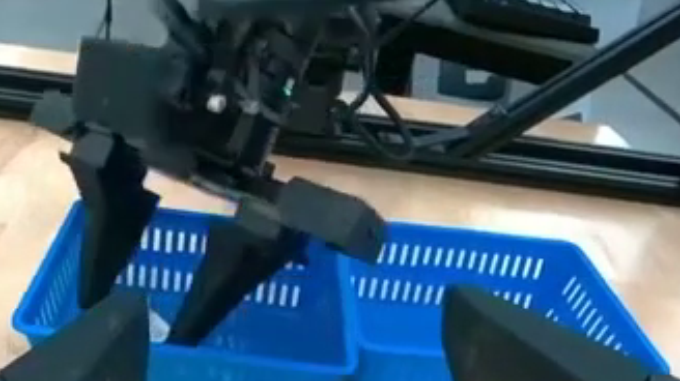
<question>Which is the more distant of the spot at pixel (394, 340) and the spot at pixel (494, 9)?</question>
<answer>The spot at pixel (494, 9)</answer>
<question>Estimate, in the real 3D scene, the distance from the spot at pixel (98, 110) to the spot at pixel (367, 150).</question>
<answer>355 mm</answer>
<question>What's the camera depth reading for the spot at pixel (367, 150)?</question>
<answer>589 mm</answer>
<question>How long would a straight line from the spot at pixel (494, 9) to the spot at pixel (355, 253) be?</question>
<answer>624 mm</answer>
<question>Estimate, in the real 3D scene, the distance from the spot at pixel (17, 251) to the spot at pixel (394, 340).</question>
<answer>238 mm</answer>
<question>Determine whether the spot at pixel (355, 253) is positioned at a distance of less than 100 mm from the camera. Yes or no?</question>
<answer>No</answer>
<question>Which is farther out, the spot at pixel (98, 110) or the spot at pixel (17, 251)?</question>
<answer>The spot at pixel (17, 251)</answer>
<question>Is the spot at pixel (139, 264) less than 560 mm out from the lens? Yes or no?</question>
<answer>Yes</answer>
